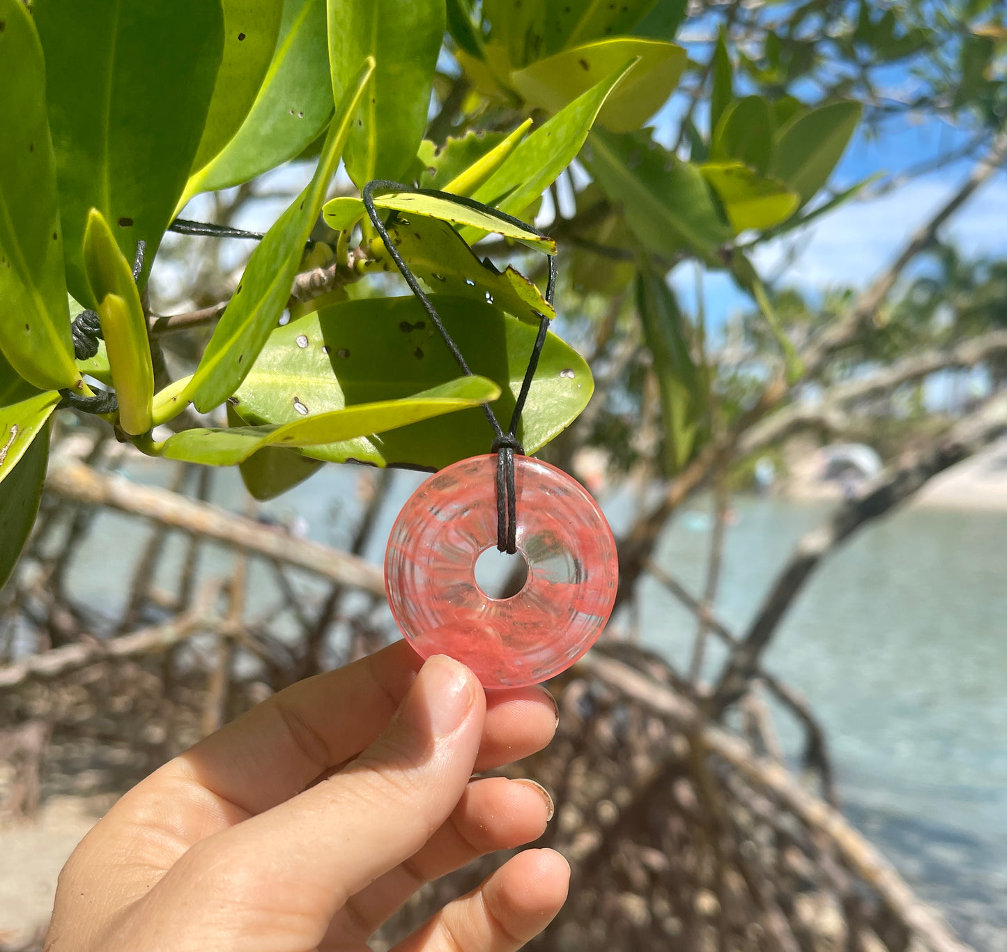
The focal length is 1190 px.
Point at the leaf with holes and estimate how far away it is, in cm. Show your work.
Position in the image: (269, 274)
Edge pixels: (199, 410), (371, 60)
Size in pixels = sqrt((371 - 199)^2 + (410 - 60)^2) = 390 px
True size ≈ 6.1 cm
Distance from the camera = focal length * true size / size in pixels = 1190 * 6.1 / 390 = 18.6 cm
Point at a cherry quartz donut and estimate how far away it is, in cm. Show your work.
Position in the image: (542, 599)
Edge pixels: (391, 538), (610, 606)
Size in pixels = sqrt((610 - 391)^2 + (606 - 538)^2) = 229 px
True size ≈ 4.5 cm
Distance from the camera = focal length * true size / size in pixels = 1190 * 4.5 / 229 = 23.4 cm
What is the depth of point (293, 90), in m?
0.23
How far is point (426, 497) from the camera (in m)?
0.23
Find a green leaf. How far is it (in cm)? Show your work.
Position in the image: (410, 366)
Edge pixels: (250, 373), (591, 382)
Size in pixels = sqrt((591 - 250)^2 + (382 - 373)^2) = 341 px
True size ≈ 6.4 cm
Distance from the camera = focal length * true size / size in pixels = 1190 * 6.4 / 341 = 22.3 cm
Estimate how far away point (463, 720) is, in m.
0.23
